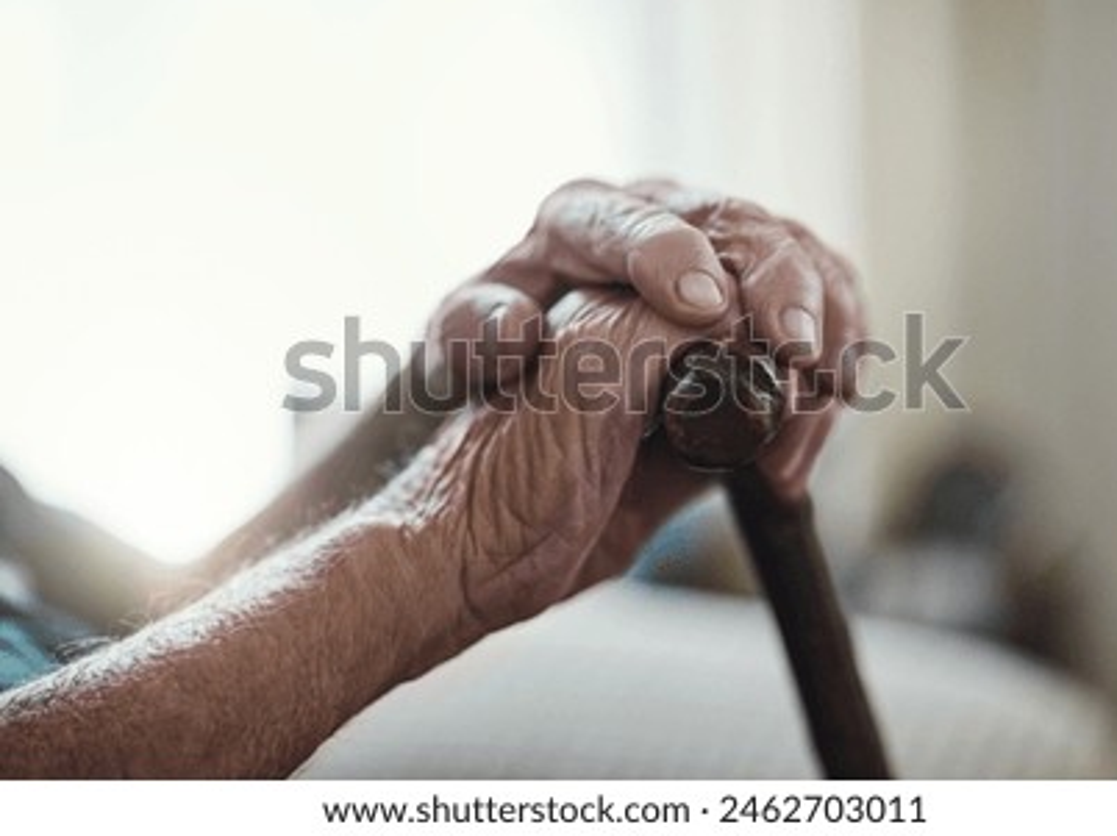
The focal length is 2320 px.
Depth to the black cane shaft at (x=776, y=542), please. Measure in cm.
82.7 cm

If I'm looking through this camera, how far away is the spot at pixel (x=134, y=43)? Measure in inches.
36.9 in

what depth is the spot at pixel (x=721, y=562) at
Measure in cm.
98.7 cm

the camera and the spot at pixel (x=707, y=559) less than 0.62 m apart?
nope

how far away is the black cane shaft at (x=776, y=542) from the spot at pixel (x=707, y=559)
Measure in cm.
15.2 cm

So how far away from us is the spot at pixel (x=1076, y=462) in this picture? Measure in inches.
40.7 in

